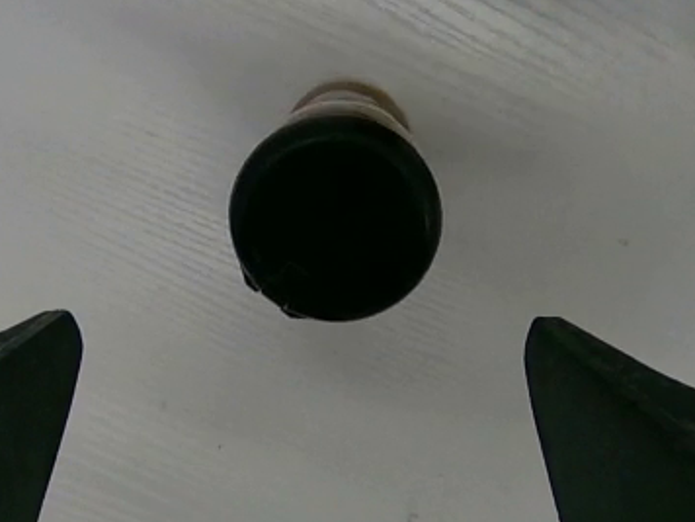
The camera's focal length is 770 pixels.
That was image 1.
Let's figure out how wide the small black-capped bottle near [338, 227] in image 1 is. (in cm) Approx. 4 cm.
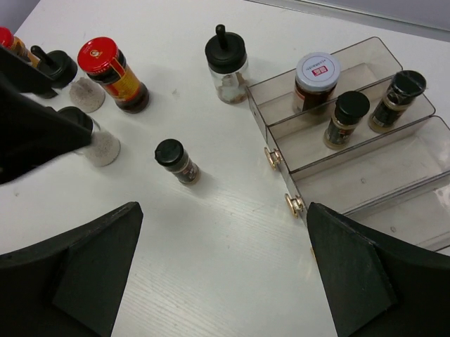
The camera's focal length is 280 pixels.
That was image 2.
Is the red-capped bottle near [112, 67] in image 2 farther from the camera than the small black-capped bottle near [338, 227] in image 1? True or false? True.
